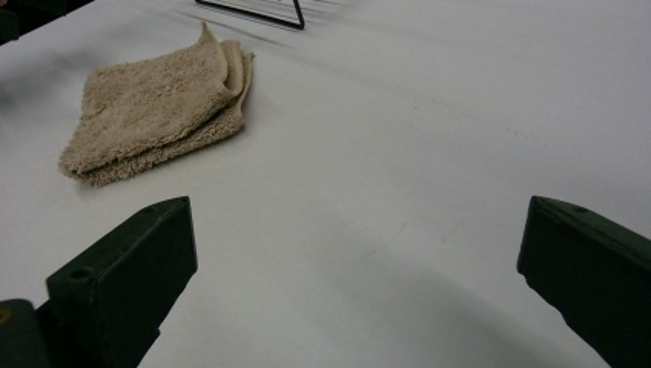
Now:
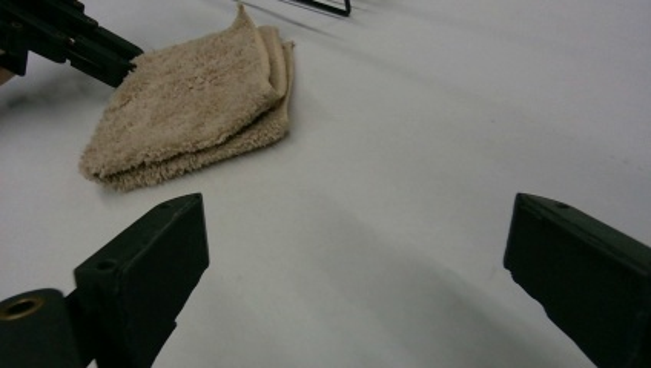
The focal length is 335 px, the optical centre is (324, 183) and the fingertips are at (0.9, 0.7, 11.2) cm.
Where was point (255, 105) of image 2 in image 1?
[211, 101]
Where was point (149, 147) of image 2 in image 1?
[120, 145]
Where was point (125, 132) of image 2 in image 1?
[100, 135]
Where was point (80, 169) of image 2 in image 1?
[60, 167]
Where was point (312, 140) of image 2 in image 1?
[267, 133]
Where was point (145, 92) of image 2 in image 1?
[119, 101]
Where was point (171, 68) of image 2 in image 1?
[142, 79]
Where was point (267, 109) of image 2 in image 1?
[223, 107]
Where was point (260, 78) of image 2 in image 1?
[216, 81]
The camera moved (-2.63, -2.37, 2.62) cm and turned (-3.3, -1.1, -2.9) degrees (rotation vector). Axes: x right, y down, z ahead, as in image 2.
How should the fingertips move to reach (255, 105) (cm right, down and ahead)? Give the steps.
Same point in image 1: (211, 101)
Lens distortion: small
With the camera's turn undone = (211, 101) rotated by (3.3, 1.1, 2.9) degrees = (221, 75)
Disparity in x = 221 - 255 = -34 px
Pixels from centre = 221 - 324 = -103 px
Depth = (focal length · move right - pixels from centre · move ahead) / disparity = (335 · (-2.63) - (-103) · 2.62) / (-34) = (-881.05 - (-269.86)) / (-34) = -611.19 / (-34) = 18.0 cm
Right of the camera = (x - centre x) · depth / focal length = (255 - 324) · 18.0 / 335 = -3.7 cm
Down from the camera = (y - centre y) · depth / focal length = (105 - 183) · 18.0 / 335 = -4.2 cm
From the fingertips = (right, down, depth) - fingertips = (-3.7, -4.2, 18.0) - (0.9, 0.7, 11.2) = (-4.6, -4.9, 6.8) cm
Between the fingers? no
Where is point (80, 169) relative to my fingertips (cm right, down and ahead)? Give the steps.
Same point in image 1: (60, 167)
Lens distortion: small
With the camera's turn undone = (60, 167) rotated by (3.3, 1.1, 2.9) degrees = (70, 135)
Disparity in y = 135 - 169 = -34 px
Pixels from centre = 135 - 183 = -48 px
Depth = (focal length · move down - pixels from centre · move ahead) / disparity = (335 · (-2.37) - (-48) · 2.62) / (-34) = (-793.95 - (-125.76)) / (-34) = -668.19 / (-34) = 19.7 cm
Right of the camera ≈ -14.6 cm
Down from the camera ≈ -0.9 cm
From the fingertips = (right, down, depth) - fingertips = (-14.6, -0.9, 19.7) - (0.9, 0.7, 11.2) = (-15.5, -1.6, 8.5) cm
Between the fingers? no
